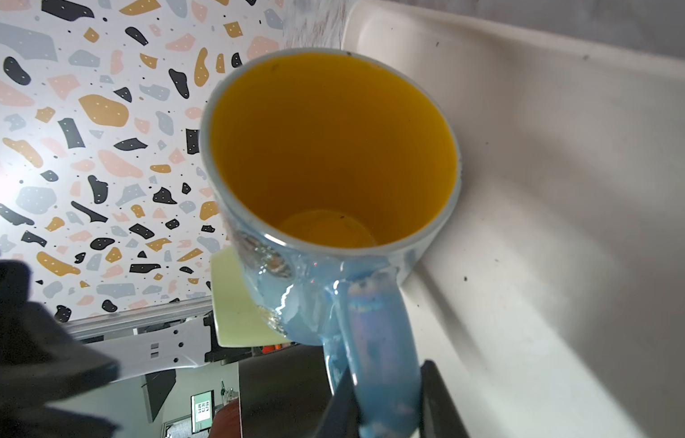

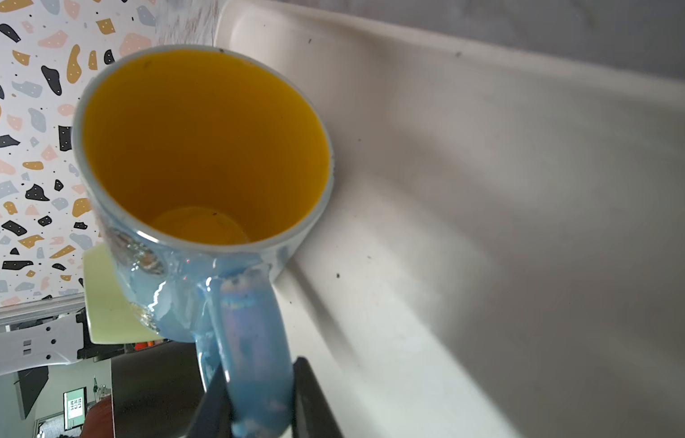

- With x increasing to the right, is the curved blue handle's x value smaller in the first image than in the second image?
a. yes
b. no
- b. no
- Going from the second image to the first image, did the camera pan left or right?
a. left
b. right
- a. left
